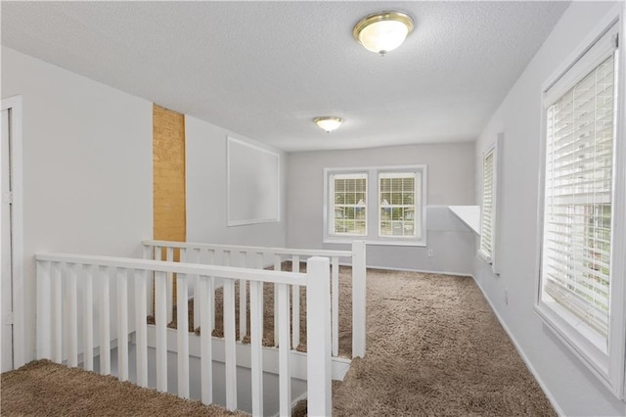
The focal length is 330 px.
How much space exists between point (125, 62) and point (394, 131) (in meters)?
3.36

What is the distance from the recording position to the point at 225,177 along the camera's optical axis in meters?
4.44

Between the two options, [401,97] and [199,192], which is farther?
[199,192]

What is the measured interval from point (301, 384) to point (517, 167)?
246 cm

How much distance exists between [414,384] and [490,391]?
446 millimetres

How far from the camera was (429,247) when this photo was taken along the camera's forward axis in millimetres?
5562

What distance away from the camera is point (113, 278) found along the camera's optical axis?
284 centimetres

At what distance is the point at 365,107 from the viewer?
3447 mm

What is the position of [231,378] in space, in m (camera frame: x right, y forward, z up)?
(-0.42, 1.67, -0.87)

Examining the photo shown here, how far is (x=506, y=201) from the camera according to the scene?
293cm

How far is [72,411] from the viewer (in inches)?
62.6

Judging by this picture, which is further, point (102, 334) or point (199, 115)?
point (199, 115)

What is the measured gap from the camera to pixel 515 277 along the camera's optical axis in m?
2.58

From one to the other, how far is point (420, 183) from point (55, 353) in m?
5.20

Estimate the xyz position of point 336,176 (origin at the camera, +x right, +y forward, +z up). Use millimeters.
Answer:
(458, 6219, 607)

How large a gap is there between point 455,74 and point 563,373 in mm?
2119

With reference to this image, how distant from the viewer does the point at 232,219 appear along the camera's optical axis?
15.2ft

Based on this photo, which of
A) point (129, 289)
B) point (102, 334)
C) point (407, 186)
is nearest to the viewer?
point (102, 334)

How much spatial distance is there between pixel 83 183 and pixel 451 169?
5.04m

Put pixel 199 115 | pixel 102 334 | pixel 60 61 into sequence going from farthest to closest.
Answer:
pixel 199 115 → pixel 60 61 → pixel 102 334

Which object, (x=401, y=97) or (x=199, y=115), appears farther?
(x=199, y=115)

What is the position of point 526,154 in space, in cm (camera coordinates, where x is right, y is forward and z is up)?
(155, 237, 39)

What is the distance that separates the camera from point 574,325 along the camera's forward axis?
1561 millimetres
